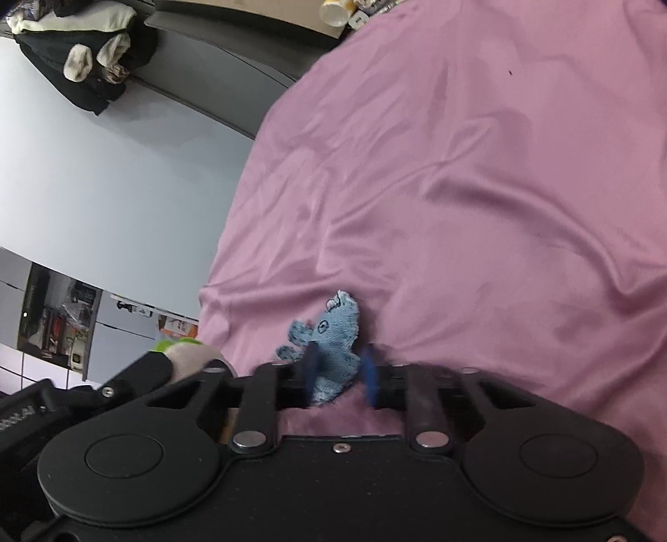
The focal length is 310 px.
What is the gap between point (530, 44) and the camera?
118mm

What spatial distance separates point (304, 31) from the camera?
1.474ft

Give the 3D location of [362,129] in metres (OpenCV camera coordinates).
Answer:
(0.016, -0.116, 0.230)

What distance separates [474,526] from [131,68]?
137.8cm

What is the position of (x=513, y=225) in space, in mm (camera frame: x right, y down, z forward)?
(71, -21, 114)

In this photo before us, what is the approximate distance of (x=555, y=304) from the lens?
3.64 inches

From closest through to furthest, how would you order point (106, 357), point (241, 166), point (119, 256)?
point (119, 256) < point (241, 166) < point (106, 357)

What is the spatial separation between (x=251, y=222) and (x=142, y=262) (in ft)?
3.56

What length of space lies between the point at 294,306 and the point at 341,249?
0.188 ft

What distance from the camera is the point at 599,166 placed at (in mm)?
86

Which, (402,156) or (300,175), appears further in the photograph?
(300,175)

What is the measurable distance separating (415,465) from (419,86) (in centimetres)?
22.3

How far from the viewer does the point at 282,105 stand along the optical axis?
0.41 meters

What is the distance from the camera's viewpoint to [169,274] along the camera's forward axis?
1.22 metres

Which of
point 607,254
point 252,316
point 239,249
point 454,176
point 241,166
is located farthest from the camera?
point 241,166

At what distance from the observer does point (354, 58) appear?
10.93 inches

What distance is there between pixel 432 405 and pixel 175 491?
2.39 inches

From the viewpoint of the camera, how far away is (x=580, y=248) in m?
0.09

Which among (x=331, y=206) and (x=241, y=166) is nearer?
(x=331, y=206)

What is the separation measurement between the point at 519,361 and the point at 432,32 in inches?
9.79

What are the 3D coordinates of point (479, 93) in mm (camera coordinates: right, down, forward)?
(78, -103, 142)

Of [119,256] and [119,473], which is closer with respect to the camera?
[119,473]

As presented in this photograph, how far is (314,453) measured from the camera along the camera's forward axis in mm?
54
